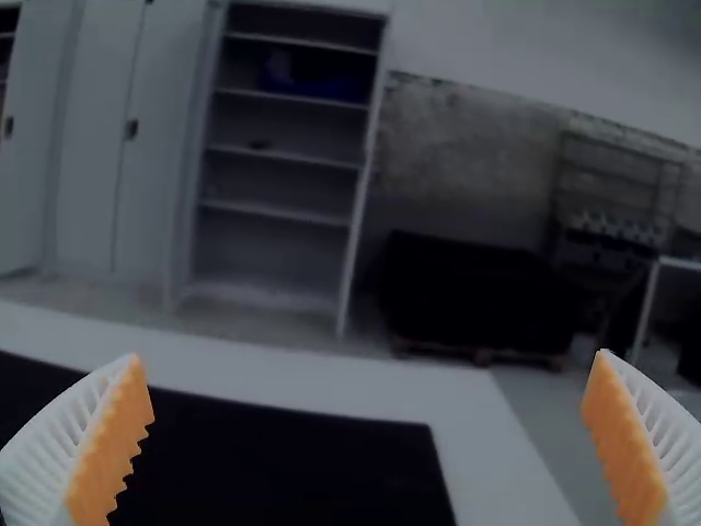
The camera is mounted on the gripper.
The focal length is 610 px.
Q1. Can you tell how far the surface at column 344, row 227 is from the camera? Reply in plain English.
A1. The estimated depth of the surface at column 344, row 227 from the camera is 383 cm.

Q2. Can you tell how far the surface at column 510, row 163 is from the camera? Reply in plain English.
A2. The estimated depth of the surface at column 510, row 163 from the camera is 395 cm.

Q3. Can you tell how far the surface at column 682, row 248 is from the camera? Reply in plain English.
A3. The estimated depth of the surface at column 682, row 248 from the camera is 407 cm.

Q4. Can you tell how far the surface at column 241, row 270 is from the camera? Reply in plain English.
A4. The estimated depth of the surface at column 241, row 270 from the camera is 393 cm.

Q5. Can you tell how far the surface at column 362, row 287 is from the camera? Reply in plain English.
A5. The estimated depth of the surface at column 362, row 287 from the camera is 414 cm.

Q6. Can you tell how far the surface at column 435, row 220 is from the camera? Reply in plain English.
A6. The estimated depth of the surface at column 435, row 220 from the camera is 405 cm.

